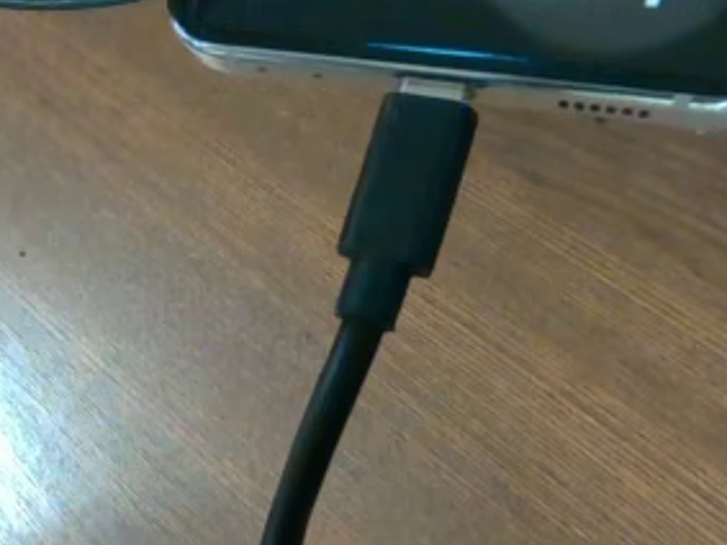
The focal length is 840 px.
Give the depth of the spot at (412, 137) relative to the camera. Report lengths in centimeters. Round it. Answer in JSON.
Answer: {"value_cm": 9}
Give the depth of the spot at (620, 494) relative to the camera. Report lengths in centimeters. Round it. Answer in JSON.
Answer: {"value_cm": 29}
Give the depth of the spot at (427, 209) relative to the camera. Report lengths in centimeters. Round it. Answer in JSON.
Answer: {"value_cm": 9}
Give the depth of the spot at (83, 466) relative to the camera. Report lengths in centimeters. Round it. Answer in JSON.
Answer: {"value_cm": 34}
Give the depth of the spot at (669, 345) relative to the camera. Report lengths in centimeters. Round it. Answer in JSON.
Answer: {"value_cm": 30}
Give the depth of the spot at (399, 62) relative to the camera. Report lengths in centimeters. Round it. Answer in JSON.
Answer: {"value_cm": 9}
